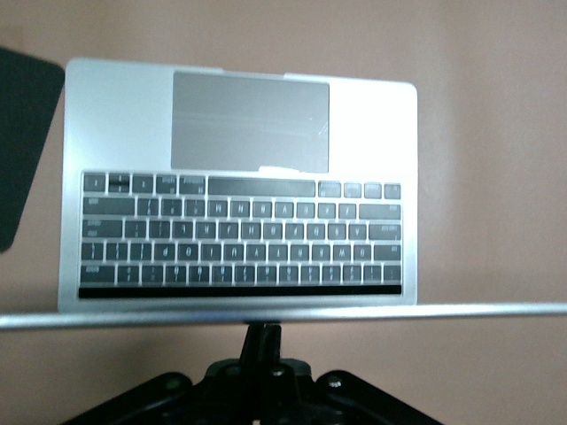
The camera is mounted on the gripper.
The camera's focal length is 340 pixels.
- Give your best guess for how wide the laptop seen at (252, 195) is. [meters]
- 0.205 metres.
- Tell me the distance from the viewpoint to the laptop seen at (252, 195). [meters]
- 0.294 metres.
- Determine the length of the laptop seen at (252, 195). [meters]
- 0.303 metres.
